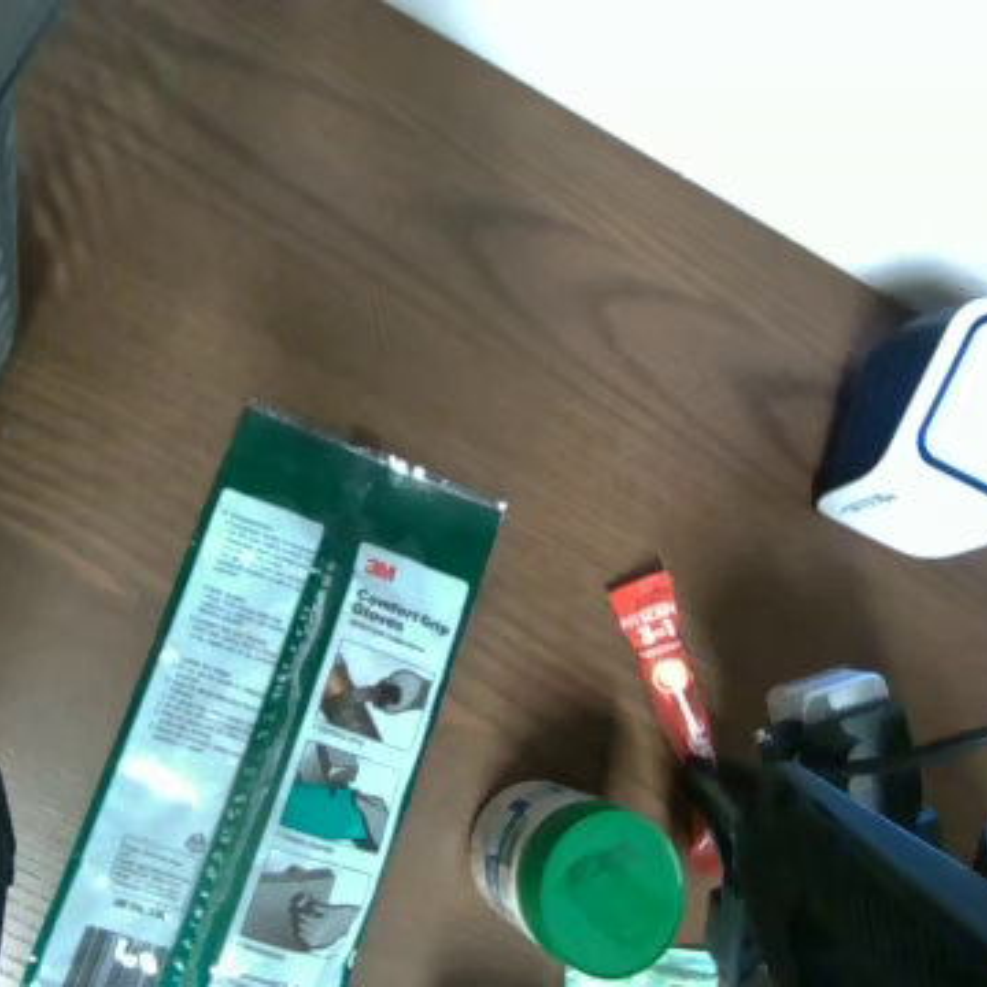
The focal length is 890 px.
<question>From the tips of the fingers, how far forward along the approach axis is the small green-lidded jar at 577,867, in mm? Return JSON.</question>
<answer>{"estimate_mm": 185}</answer>
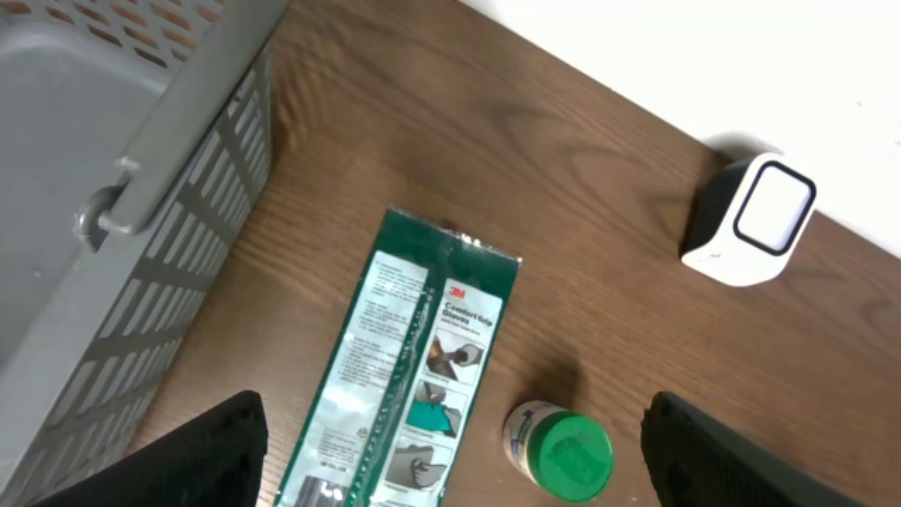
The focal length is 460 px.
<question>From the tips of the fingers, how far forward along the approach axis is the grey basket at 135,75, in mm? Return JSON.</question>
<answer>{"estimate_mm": 329}</answer>
